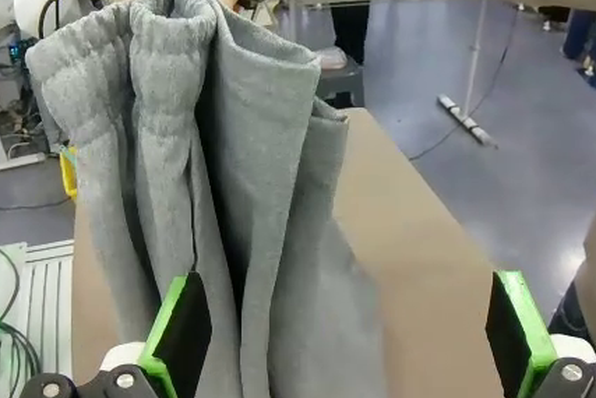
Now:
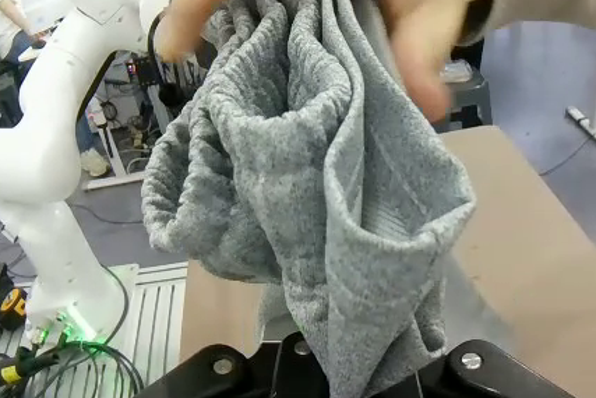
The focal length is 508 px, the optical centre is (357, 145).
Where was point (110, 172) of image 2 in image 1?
out of view
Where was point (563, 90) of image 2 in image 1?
[435, 79]
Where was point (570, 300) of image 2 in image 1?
[431, 265]
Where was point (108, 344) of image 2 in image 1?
[2, 320]
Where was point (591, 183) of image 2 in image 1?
[461, 167]
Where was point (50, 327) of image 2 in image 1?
out of view
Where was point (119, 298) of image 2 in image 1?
[10, 275]
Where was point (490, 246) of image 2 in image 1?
[356, 217]
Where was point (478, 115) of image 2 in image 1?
[351, 101]
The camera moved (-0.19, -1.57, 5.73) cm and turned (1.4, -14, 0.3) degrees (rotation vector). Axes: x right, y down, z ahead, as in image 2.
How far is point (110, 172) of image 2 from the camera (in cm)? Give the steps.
Match in image 1: out of view, so can't triangulate
Estimated depth ≈ 263.2 cm
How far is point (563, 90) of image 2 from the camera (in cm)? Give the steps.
Match in image 1: (435, 79)
Lens distortion: too large to triangulate
Estimated depth ≈ 294.3 cm
